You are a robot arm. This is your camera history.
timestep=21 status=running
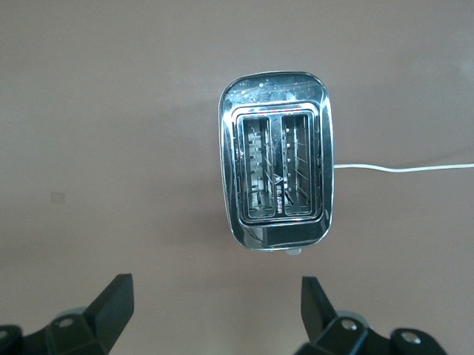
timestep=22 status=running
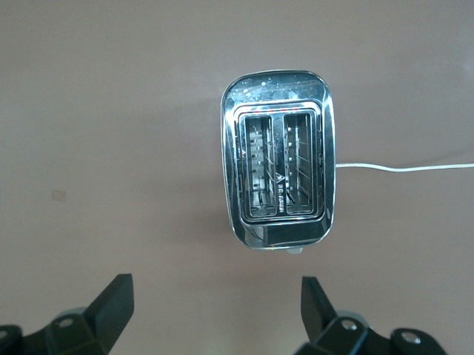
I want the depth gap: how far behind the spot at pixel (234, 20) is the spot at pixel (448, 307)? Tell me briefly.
By about 9.8 centimeters.
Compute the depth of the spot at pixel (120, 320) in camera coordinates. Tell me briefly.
13.9 centimeters from the camera.
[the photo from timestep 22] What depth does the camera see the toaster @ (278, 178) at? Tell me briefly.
Maybe 39.5 centimeters.
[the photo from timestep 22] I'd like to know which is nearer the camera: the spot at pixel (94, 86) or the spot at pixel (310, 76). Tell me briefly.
The spot at pixel (310, 76).
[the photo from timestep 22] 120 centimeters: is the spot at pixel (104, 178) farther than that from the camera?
no
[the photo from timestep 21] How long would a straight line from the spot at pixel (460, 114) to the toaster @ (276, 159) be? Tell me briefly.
~42.2 centimeters
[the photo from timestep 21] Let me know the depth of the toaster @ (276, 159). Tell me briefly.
Depth: 39.3 centimeters.
